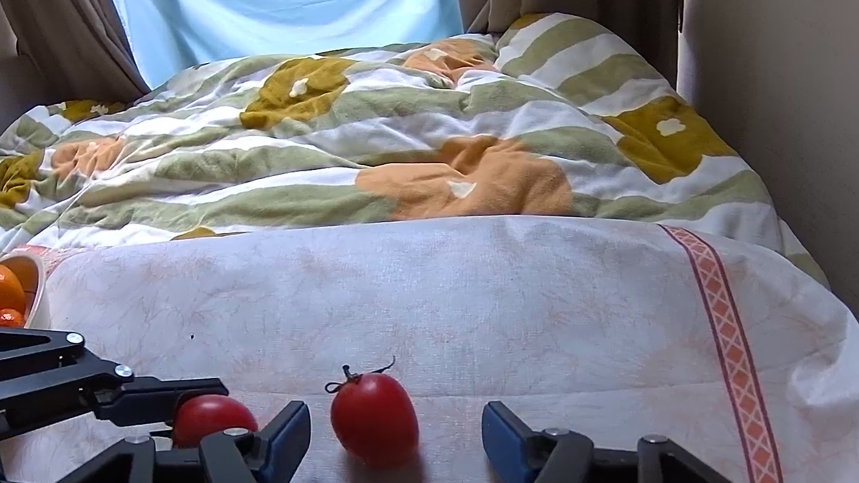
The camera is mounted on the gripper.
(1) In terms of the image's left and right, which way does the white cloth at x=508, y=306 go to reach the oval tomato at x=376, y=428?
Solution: left
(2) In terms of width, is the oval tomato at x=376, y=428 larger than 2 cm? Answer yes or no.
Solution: yes
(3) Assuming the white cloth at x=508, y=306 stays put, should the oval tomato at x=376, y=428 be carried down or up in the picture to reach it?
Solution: up
